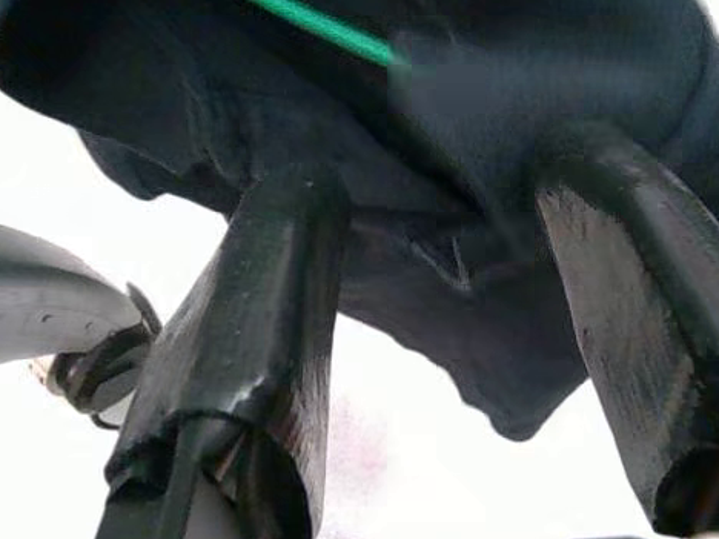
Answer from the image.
**At what distance from the camera does the spot at pixel <636, 114> appear? Reply in plain English.**
Roughly 9.6 centimetres.

**Tell me which of the spot at pixel <685, 198> and the spot at pixel <400, 403> sits nearer to the lens. Reply in plain English.**
Pretty sure it's the spot at pixel <685, 198>.

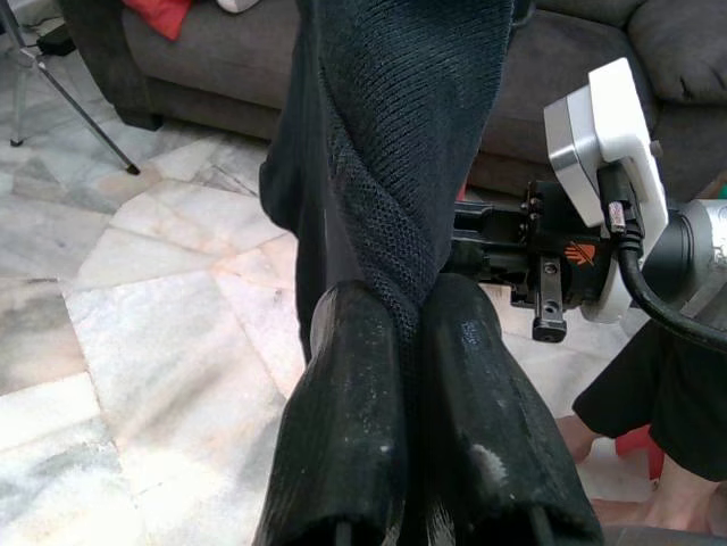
**At what distance from the camera does the spot at pixel <357, 87> appear? Reply in plain English.**
Roughly 8.2 centimetres.

**Tell me which of the spot at pixel <567, 132> and the spot at pixel <282, 361> sits nearer to the lens. Reply in plain English.**
Pretty sure it's the spot at pixel <567, 132>.

